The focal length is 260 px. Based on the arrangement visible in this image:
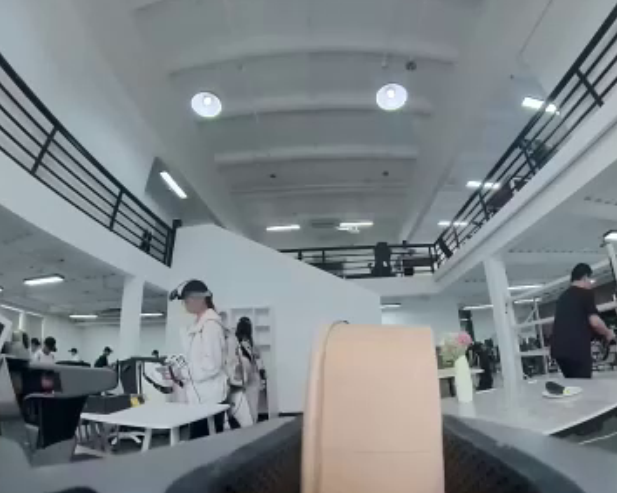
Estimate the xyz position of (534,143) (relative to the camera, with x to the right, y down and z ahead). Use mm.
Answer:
(3077, -1637, 2838)

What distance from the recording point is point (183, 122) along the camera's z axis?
5631 mm

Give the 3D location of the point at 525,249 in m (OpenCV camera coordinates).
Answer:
(3.778, -0.072, 3.664)

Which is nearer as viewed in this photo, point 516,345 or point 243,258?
point 516,345

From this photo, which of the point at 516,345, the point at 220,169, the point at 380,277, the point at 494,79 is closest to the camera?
the point at 516,345

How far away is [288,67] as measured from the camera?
189.10 inches

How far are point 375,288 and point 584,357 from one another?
435.3cm

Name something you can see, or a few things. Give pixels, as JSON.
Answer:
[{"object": "container", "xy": [377, 443]}]

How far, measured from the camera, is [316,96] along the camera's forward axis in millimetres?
5374

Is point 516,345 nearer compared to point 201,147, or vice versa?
point 516,345

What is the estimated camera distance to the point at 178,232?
204.95 inches

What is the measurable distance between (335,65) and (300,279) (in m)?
4.085

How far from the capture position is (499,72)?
3493 mm

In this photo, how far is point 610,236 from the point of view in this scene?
227.3 cm

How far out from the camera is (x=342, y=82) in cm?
503.3

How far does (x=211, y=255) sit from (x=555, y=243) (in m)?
6.100

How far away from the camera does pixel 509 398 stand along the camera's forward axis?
725 mm

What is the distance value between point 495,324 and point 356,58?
5.289 metres
